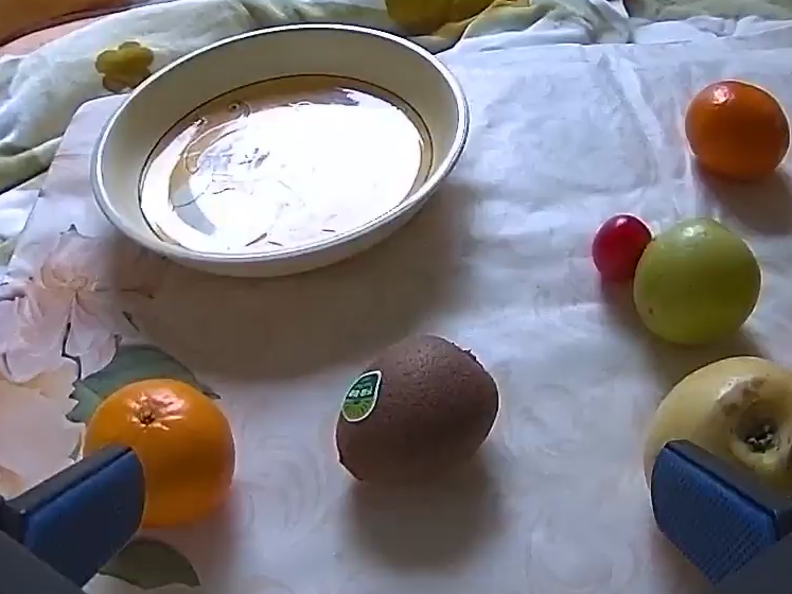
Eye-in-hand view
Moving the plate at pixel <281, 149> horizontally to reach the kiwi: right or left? Right.
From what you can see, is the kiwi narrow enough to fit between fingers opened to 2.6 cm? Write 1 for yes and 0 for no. 0
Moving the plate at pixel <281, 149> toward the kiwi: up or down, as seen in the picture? Down.
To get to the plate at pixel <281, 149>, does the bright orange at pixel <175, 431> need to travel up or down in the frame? Up.
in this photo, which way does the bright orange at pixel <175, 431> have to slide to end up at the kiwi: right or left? Right.
